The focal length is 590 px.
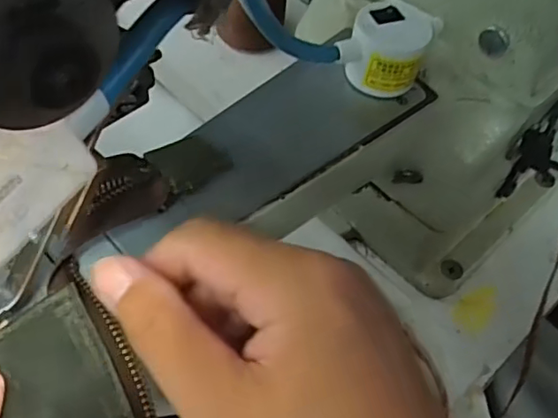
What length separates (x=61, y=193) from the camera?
0.118m

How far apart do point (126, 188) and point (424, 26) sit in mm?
156

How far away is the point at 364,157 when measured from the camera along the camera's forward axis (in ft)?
0.932

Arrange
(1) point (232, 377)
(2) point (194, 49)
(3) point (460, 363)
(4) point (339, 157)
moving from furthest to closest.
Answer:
1. (2) point (194, 49)
2. (3) point (460, 363)
3. (4) point (339, 157)
4. (1) point (232, 377)

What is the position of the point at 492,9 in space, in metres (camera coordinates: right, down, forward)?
(0.103, -0.097, 0.288)

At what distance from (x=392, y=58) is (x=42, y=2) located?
0.685 feet

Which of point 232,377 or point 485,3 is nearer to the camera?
point 232,377

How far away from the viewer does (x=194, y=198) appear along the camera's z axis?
0.826 ft

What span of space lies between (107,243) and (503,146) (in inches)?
8.23

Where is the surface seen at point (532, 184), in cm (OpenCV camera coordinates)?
(19.3, -1.9, 45.5)

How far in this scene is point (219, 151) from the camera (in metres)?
0.260

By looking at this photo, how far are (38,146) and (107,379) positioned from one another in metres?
0.108

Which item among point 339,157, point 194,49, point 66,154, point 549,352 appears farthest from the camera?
point 549,352

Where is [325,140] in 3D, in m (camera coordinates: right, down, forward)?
(0.022, -0.032, 0.277)

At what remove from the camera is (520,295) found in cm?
41.5

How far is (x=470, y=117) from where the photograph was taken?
30.4cm

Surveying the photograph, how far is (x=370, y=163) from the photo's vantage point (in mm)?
293

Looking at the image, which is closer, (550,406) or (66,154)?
(66,154)

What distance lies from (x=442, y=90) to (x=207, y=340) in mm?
188

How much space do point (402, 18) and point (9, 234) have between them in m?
0.224

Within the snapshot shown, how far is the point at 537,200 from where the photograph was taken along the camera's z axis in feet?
1.474

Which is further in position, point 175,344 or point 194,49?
point 194,49

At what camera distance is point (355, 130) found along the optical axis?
0.923ft
